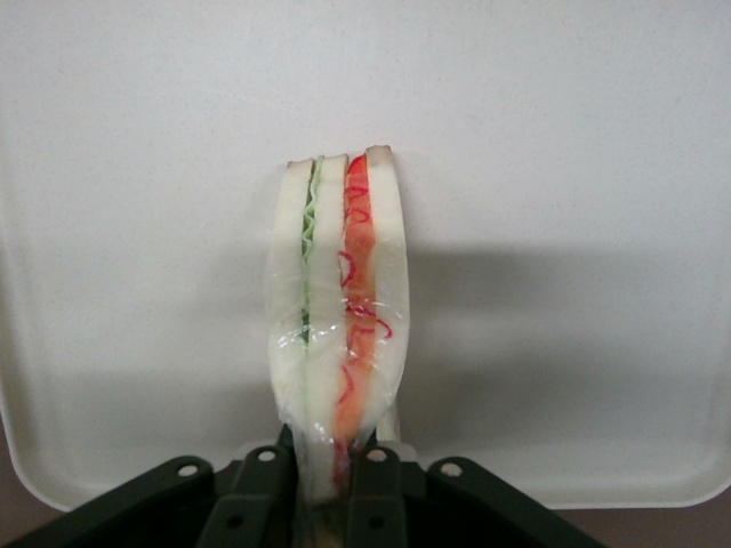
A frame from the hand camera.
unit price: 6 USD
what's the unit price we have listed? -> The unit price is 6 USD.
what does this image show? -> A plastic-wrapped sandwich sits between black gripper fingers over a pale tray.
Find the distance between the spot at pixel (690, 34) and the camera. Tell me briefly. -> Roughly 19.0 centimetres from the viewpoint.
does the spot at pixel (649, 81) exceed 40 centimetres in distance from the camera -> no
From this vantage point, how far off is the spot at pixel (167, 296)? Tell me briefly. -> Estimated at 21.4 centimetres.
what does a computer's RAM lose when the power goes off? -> It loses the data stored in it, since ordinary RAM is volatile.
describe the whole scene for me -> A wrapped white-bread sandwich with green and orange-red fillings is at the centre, its lower end between two black gripper fingers. Behind it is a mostly empty off-white tray with rounded corners. Soft shadows fall across the tray, and a bit of brownish surface shows at the bottom corners.
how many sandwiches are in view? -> There is one sandwich.
Answer this for the image: the spot at pixel (329, 61) closer to the camera than the sandwich at pixel (337, 331)? -> no
